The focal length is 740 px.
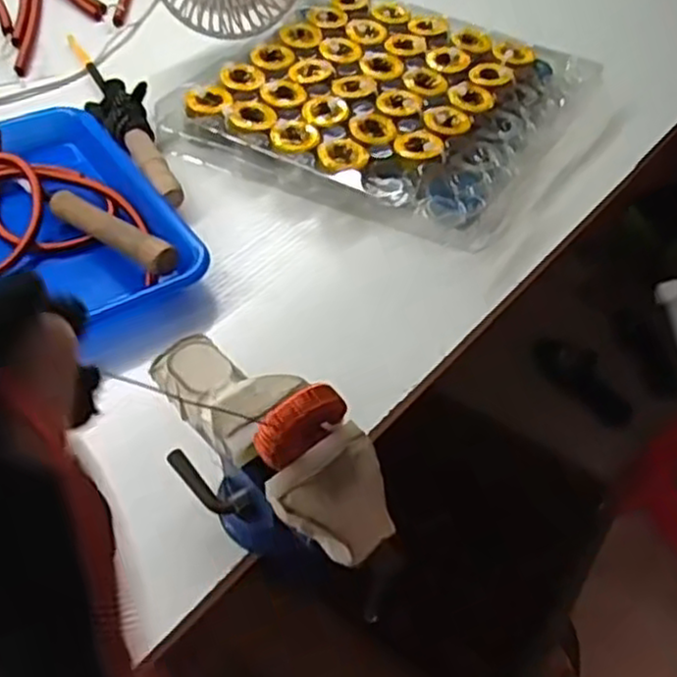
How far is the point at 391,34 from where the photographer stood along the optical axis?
0.716 m

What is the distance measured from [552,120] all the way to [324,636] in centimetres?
61.6

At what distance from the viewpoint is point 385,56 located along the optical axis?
688mm

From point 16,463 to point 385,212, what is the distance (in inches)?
15.76

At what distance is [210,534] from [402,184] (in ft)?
1.027

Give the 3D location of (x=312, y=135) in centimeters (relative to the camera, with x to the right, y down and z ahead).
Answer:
(-2.1, -16.4, 60.3)

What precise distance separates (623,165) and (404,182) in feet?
0.662

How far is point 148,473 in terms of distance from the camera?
1.288 ft

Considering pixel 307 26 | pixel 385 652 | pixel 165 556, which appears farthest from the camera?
pixel 385 652

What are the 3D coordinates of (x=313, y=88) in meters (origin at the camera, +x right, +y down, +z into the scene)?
(-0.022, -0.218, 0.652)

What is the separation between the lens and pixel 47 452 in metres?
0.223

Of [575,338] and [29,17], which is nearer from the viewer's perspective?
[29,17]

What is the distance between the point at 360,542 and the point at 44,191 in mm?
396

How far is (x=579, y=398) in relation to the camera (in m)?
1.336

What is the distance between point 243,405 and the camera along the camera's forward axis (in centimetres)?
35.9

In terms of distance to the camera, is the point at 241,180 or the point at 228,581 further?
the point at 241,180

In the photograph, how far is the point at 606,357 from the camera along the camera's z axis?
137.9 centimetres

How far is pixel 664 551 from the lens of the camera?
1.211 metres

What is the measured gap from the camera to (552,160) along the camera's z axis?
0.635m

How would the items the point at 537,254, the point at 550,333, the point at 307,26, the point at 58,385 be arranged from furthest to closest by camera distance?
the point at 550,333
the point at 307,26
the point at 537,254
the point at 58,385

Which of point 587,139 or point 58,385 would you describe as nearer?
point 58,385

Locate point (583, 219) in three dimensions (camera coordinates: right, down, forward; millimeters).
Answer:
(198, -96, 598)

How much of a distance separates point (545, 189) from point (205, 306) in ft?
0.969
